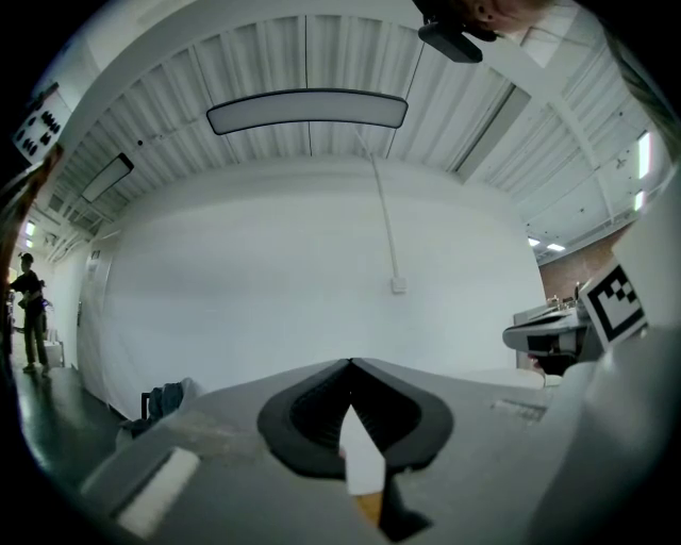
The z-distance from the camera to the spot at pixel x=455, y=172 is 134.2 centimeters.
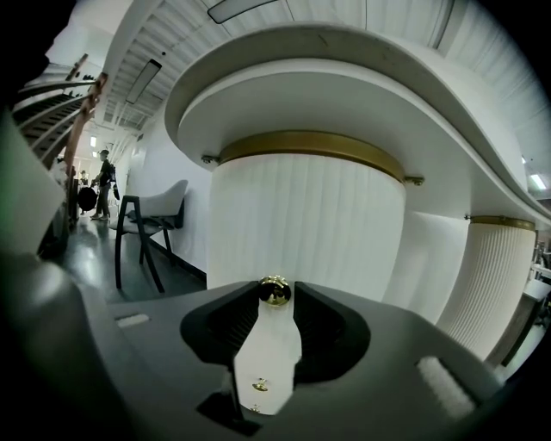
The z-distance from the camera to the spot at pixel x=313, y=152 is 9.7 centimeters.
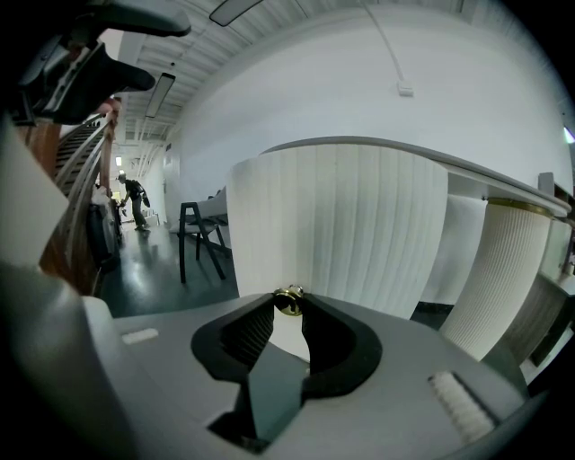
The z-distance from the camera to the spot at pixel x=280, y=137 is 84.6 centimeters.
